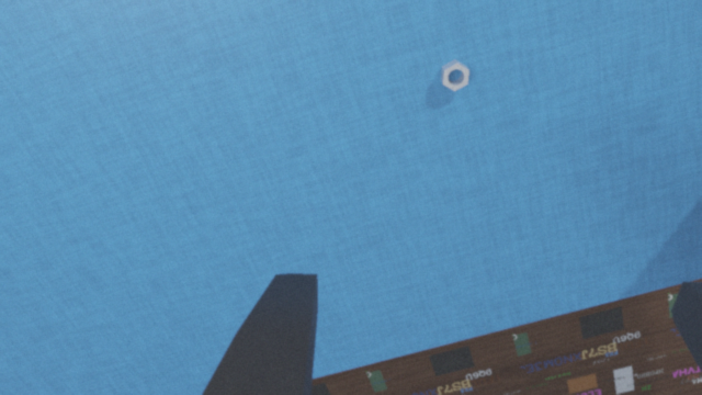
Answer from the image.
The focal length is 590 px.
- Give me the depth of the nut seen at (457, 82).
A: 27.1 centimeters
B: 38.6 centimeters
- B: 38.6 centimeters
- what is distance between pixel (42, 301) and the nut seen at (457, 82)
A: 19.6 centimeters
B: 35.9 centimeters
- B: 35.9 centimeters
- Estimate the distance between the camera and pixel (358, 178).
A: 21.1 centimeters
B: 42.4 centimeters
- B: 42.4 centimeters
- Is pixel (172, 285) in excess of 100 centimeters from the lens?
A: Yes
B: No
- B: No
- Guess how far pixel (210, 164) is from the lens.
A: 20.1 centimeters
B: 41.4 centimeters
C: 85.2 centimeters
- B: 41.4 centimeters
- How much distance separates the camera from pixel (645, 136)?
A: 156.9 centimeters
B: 41.6 centimeters
C: 80.8 centimeters
D: 21.4 centimeters
- B: 41.6 centimeters
- What's the distance from my viewpoint to pixel (608, 320)?
A: 91.2 centimeters
B: 223.1 centimeters
C: 142.6 centimeters
D: 58.3 centimeters
- C: 142.6 centimeters
